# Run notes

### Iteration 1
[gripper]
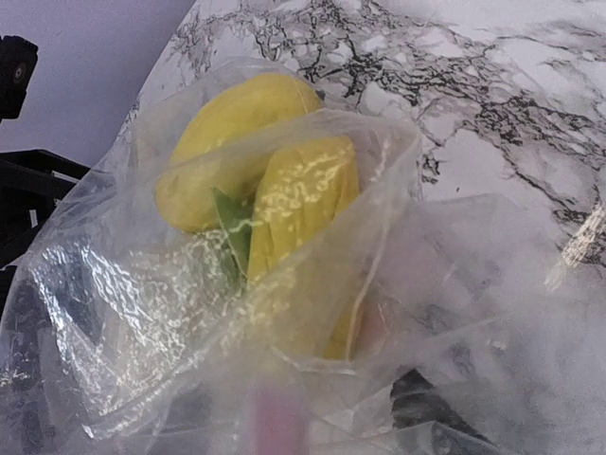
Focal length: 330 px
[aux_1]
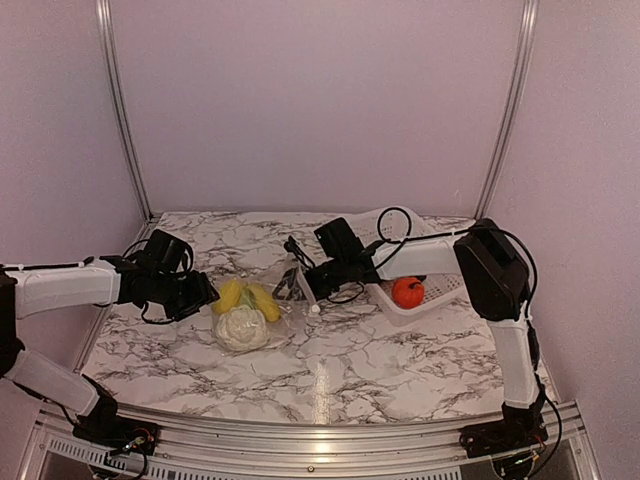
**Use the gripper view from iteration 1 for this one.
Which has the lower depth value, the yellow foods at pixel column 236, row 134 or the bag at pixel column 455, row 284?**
bag

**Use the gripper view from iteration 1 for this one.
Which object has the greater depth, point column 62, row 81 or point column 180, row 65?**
point column 62, row 81


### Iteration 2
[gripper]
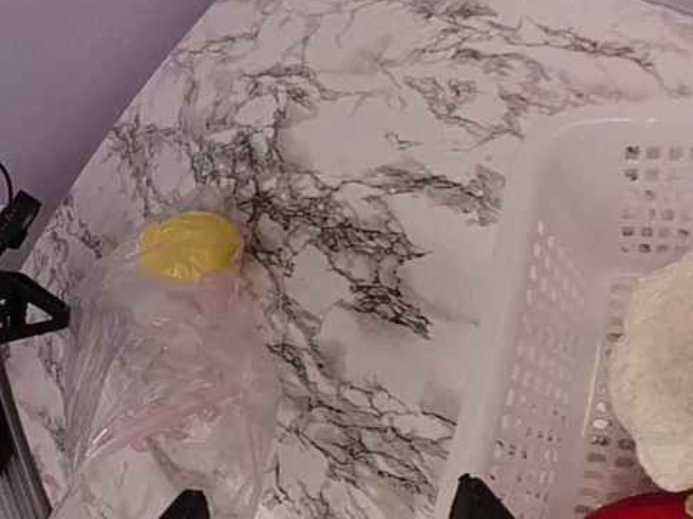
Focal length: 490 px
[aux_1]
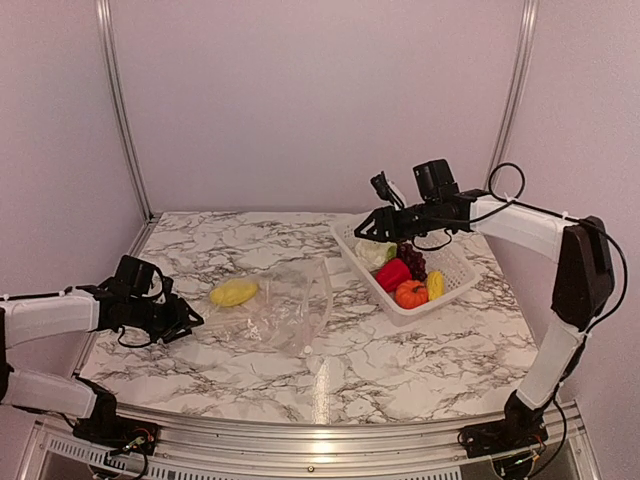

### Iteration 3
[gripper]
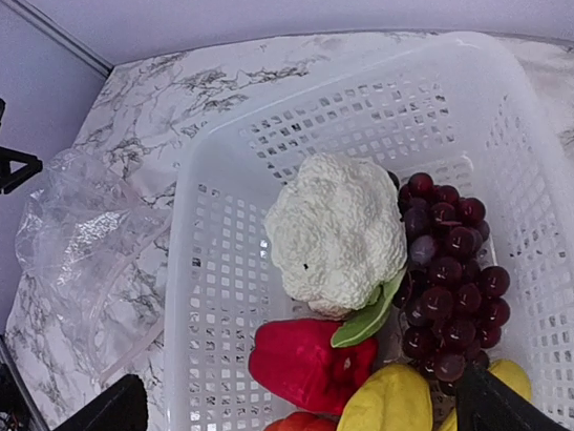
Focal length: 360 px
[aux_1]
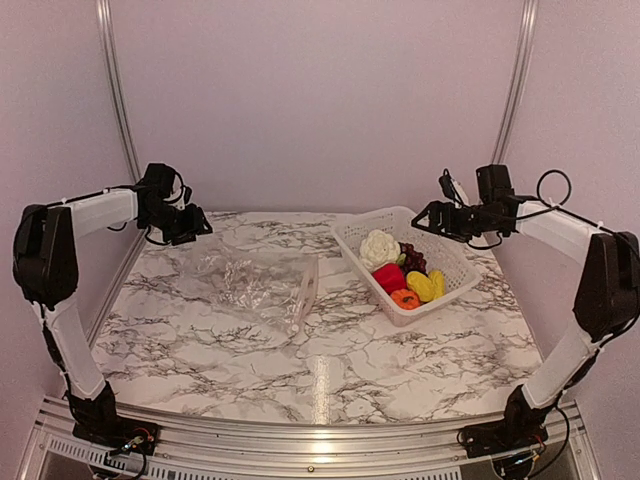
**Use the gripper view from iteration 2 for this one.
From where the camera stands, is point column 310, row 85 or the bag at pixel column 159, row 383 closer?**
bag at pixel column 159, row 383

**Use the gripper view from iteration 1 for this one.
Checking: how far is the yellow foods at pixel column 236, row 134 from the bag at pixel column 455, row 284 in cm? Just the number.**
11.9

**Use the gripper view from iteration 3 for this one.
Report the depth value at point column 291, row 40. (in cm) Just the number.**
44.6

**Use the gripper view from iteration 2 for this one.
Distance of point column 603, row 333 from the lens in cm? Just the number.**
25.1

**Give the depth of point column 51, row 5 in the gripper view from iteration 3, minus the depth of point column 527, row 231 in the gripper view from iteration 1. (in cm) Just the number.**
47.0

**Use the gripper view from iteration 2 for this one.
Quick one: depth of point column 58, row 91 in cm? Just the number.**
60.6

